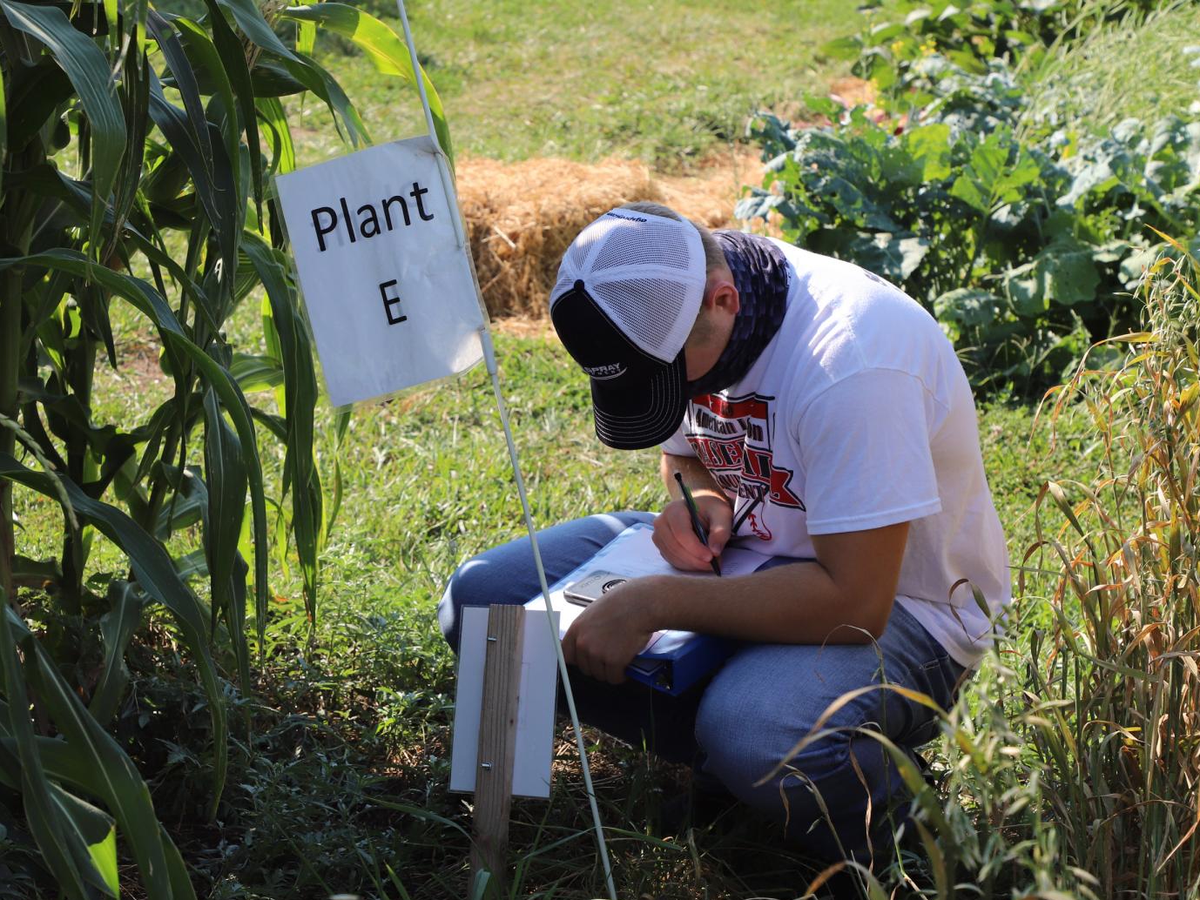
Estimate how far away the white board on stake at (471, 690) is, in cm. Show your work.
Edges: (528, 609), (515, 796)
Physical size ≈ 27.1 cm
Apparent size = √((528 − 515)² + (796 − 609)²) = 187 px
Focal length ≈ 1410 px
Distance from the camera = focal length × physical size ÷ apparent size = 1410 × 27.1 ÷ 187 = 204.3 cm
